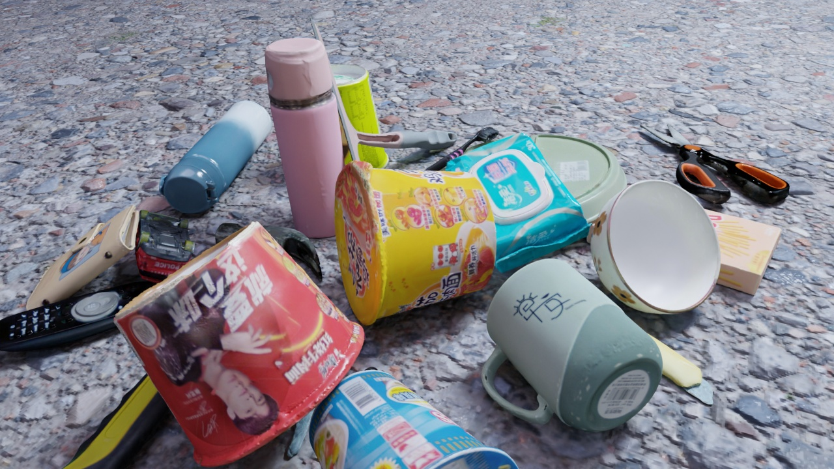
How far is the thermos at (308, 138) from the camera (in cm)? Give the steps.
Edges: (292, 38), (326, 237)
Physical size across the line of sight ≈ 20.9 cm
Size in the image = √((326 - 292)² + (237 - 38)²) = 202 px
Focal length ≈ 600 px
Distance = focal length × physical size / size in the image = 600 × 20.9 / 202 = 62.1 cm
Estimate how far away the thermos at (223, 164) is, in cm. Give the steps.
Edges: (266, 110), (173, 207)
Physical size across the line of sight ≈ 17.1 cm
Size in the image = √((266 - 173)² + (207 - 110)²) = 134 px
Distance = focal length × physical size / size in the image = 600 × 17.1 / 134 = 76.6 cm
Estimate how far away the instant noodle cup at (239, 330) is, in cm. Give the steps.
Edges: (189, 440), (362, 326)
Physical size across the line of sight ≈ 13.7 cm
Size in the image = √((362 - 189)² + (440 - 326)²) = 207 px
Distance = focal length × physical size / size in the image = 600 × 13.7 / 207 = 39.7 cm
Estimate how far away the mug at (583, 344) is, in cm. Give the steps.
Edges: (482, 367), (662, 366)
Physical size across the line of sight ≈ 12.9 cm
Size in the image = √((662 - 482)² + (367 - 366)²) = 180 px
Distance = focal length × physical size / size in the image = 600 × 12.9 / 180 = 43.0 cm
